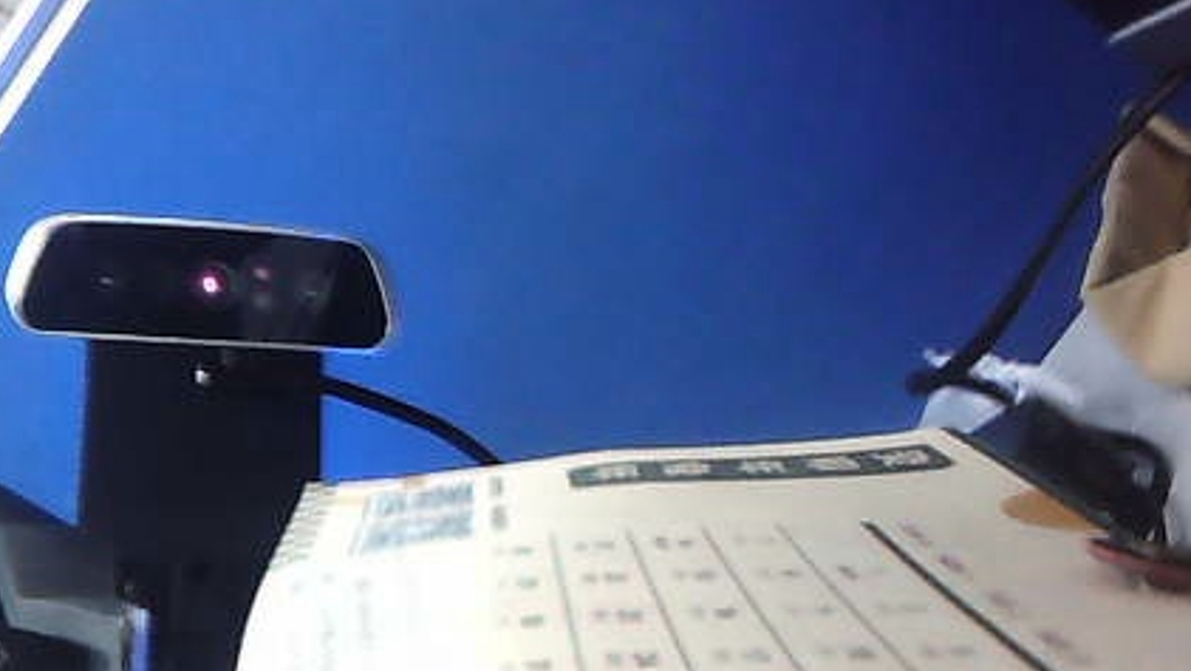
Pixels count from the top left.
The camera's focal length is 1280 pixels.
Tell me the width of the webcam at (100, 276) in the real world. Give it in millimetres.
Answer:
Approx. 23 millimeters
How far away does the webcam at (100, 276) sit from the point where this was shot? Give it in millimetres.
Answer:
Approx. 252 millimeters
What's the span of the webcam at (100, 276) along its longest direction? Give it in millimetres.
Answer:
Approx. 73 millimeters
